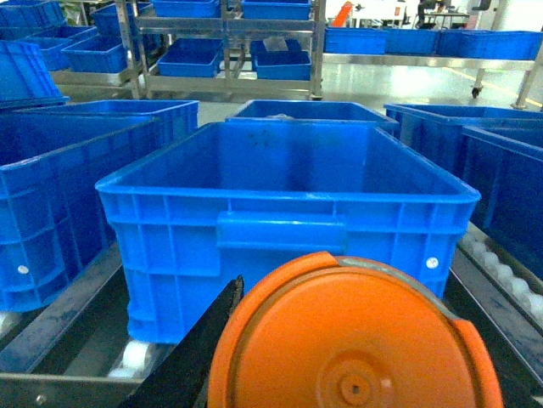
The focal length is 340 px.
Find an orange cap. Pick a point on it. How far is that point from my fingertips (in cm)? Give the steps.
Where the fingertips would meet: at (308, 289), depth: about 10.1 cm
Orange cap: at (352, 341), depth: about 6.4 cm
Forward = object depth - fingertip depth = 6.4 - 10.1 = -3.7 cm
Right of the fingertips: about 0.5 cm
Down from the fingertips: about 0.1 cm
Total distance = sqrt(forward^2 + right^2 + down^2) = sqrt((-3.7)^2 + 0.5^2 + 0.1^2) = 3.7 cm
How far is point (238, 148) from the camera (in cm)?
67.8
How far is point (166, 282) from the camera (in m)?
0.31
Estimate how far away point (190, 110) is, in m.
1.02
